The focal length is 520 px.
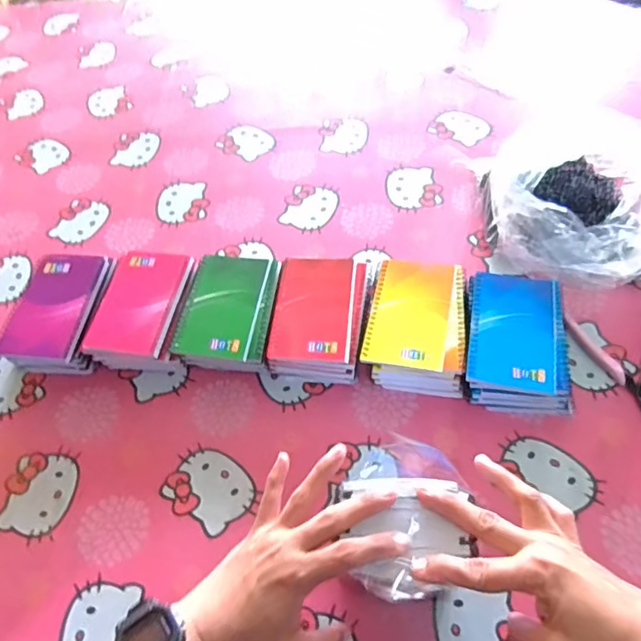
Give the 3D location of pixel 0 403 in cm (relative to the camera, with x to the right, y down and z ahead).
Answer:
(-35.5, 9.2, 57.4)

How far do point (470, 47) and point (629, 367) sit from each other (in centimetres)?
62.5

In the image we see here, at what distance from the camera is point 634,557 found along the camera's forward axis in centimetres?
44.5

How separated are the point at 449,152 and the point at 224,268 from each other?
14.67 inches

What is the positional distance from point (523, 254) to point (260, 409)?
33.8 cm

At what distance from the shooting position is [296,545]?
0.343 metres

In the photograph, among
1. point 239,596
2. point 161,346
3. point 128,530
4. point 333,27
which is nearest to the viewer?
point 239,596

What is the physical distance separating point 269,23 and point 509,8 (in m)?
0.452

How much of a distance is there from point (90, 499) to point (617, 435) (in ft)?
1.705

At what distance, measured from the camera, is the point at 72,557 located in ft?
1.586

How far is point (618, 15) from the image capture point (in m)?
0.890

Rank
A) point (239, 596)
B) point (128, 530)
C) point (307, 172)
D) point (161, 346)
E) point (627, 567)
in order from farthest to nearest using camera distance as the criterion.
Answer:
point (307, 172), point (161, 346), point (128, 530), point (627, 567), point (239, 596)

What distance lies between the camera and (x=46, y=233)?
708 mm

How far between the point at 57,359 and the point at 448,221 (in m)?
0.490

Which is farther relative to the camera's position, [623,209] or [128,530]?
[623,209]

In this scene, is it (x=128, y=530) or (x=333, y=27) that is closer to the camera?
(x=128, y=530)

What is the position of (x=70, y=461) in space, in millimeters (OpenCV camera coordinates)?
(-257, 145, 530)

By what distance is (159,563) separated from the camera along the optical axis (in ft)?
1.549

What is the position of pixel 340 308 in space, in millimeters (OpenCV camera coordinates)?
(22, -13, 554)

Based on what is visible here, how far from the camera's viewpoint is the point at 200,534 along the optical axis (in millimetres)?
484

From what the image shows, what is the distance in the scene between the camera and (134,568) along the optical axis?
47.3 cm

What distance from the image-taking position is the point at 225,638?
32.1 centimetres
